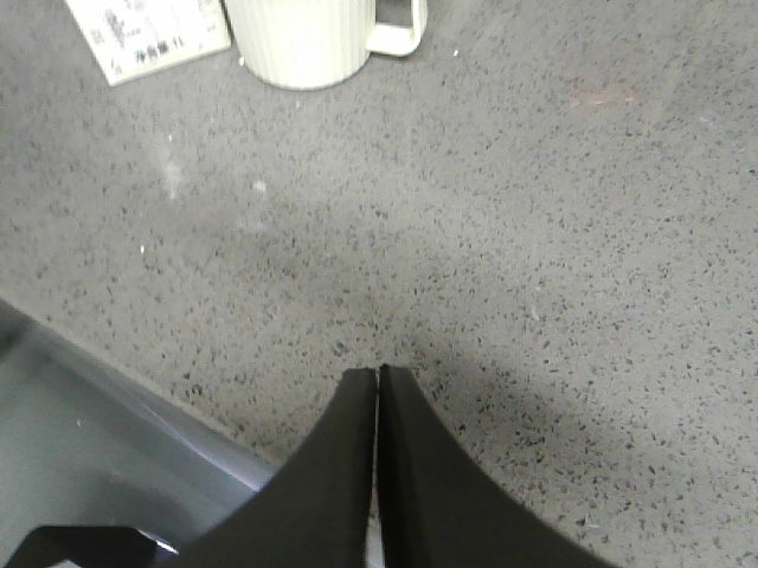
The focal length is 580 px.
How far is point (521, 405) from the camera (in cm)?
22.6
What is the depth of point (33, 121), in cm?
30.0
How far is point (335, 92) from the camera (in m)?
0.313
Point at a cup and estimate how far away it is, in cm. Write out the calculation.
Location: (301, 44)
Edge pixels: (238, 44), (417, 44)
Size in the image = 417 − 238 = 179 px
Actual size ≈ 9.4 cm
Distance from the camera = focal length × actual size ÷ size in the image = 580 × 9.4 ÷ 179 = 30.5 cm
